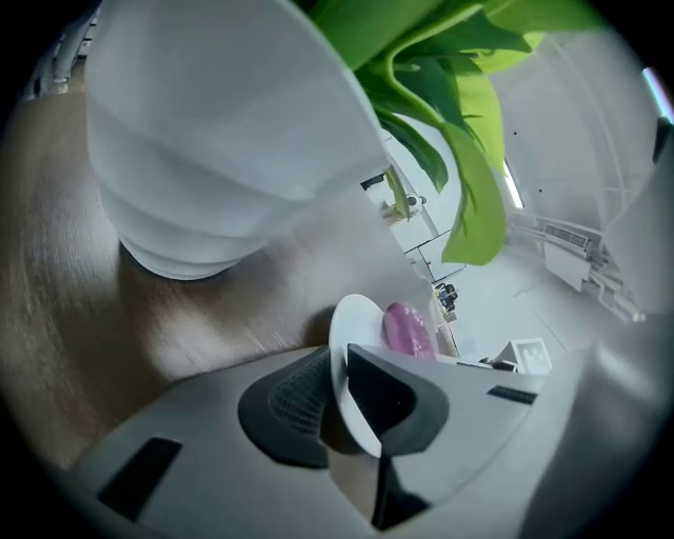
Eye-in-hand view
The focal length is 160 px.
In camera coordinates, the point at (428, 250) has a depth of 3.40 meters.
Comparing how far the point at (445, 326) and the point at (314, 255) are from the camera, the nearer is the point at (314, 255).
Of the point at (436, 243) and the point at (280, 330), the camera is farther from the point at (436, 243).
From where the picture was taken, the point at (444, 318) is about 1.79 meters away.
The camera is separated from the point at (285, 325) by 0.10 meters.
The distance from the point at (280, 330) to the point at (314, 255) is 0.09 meters.
